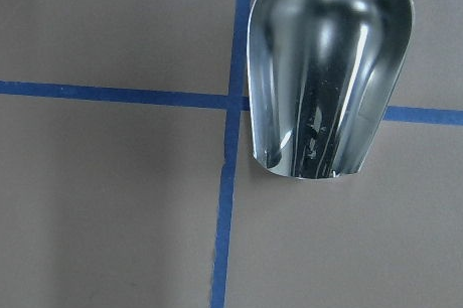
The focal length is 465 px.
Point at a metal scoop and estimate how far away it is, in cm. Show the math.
Location: (328, 73)
Opposite edges: (247, 40), (408, 40)
Span in pixels = 408 - 247 = 161 px
Real span ≈ 9.7 cm
Distance = focal length × real span / span in pixels = 465 × 9.7 / 161 = 28.0 cm
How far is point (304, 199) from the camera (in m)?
0.33
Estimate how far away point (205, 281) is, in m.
0.34
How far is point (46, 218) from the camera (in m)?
0.35
